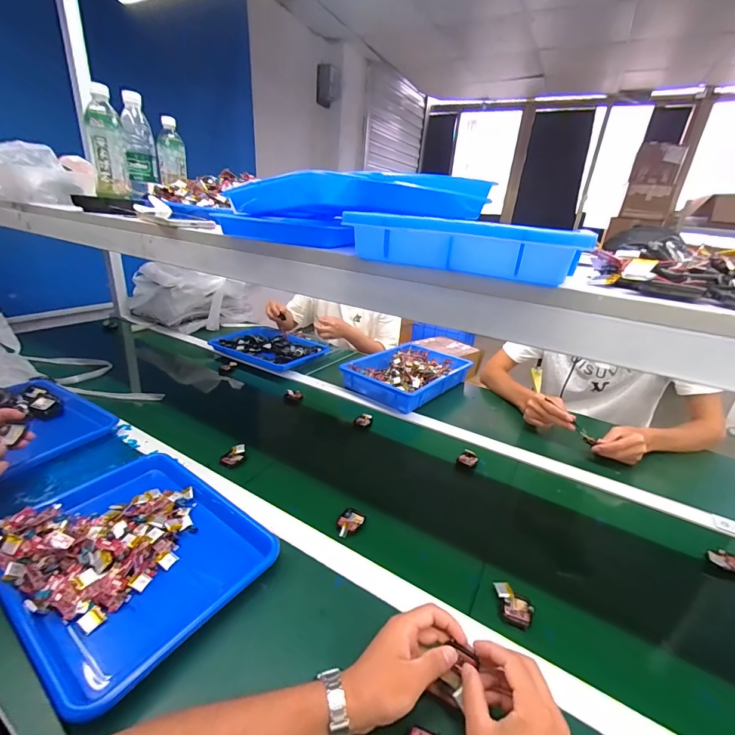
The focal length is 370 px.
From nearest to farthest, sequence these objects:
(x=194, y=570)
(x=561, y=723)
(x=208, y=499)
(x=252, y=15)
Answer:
1. (x=561, y=723)
2. (x=194, y=570)
3. (x=208, y=499)
4. (x=252, y=15)

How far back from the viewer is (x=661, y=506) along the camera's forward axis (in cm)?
69.5

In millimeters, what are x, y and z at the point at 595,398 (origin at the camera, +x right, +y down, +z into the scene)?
(629, 86, 1021)

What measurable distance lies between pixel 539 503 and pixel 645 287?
987mm

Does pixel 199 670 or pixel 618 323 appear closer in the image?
pixel 618 323

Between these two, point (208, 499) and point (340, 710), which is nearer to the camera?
point (340, 710)

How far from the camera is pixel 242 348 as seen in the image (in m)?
1.146

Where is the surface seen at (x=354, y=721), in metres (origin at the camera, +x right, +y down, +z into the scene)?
(-0.011, 0.311, 0.325)

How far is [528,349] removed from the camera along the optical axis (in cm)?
107.6

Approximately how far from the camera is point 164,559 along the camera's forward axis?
1.589ft

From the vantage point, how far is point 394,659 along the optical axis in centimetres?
34.9

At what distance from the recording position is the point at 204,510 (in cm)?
57.5

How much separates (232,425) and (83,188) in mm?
1151

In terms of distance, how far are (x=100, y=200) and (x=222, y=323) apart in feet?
2.448

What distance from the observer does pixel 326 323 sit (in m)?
1.218

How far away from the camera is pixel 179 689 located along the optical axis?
36.8cm

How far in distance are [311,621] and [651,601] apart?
0.974m

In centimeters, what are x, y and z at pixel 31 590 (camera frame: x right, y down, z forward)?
(-38.8, 25.8, 42.8)

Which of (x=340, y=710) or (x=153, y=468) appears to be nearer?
(x=340, y=710)

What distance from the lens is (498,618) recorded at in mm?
473

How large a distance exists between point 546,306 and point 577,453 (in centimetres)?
66.9

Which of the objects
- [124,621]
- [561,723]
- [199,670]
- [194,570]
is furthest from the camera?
[194,570]

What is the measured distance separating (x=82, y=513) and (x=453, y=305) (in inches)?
23.83
